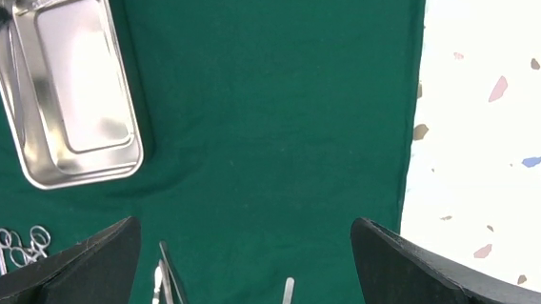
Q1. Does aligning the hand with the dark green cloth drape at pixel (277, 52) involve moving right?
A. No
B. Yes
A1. B. Yes

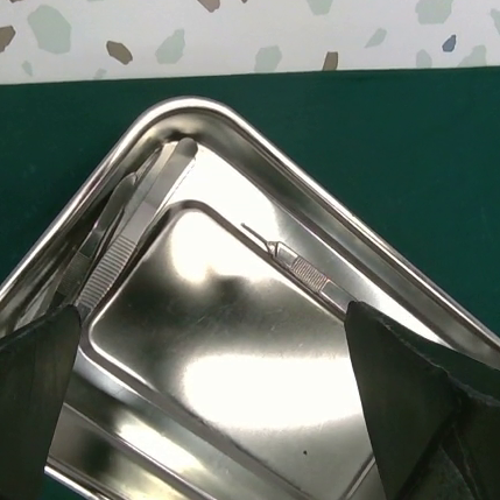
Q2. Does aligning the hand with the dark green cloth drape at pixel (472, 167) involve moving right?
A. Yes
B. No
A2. A. Yes

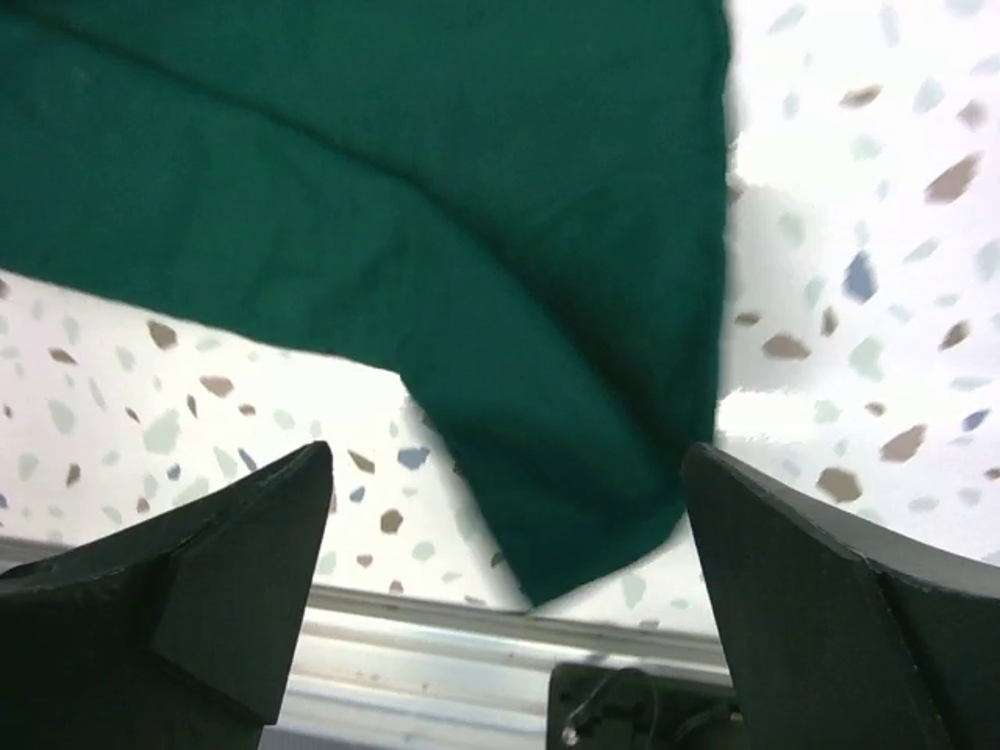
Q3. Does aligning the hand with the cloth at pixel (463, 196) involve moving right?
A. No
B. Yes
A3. A. No

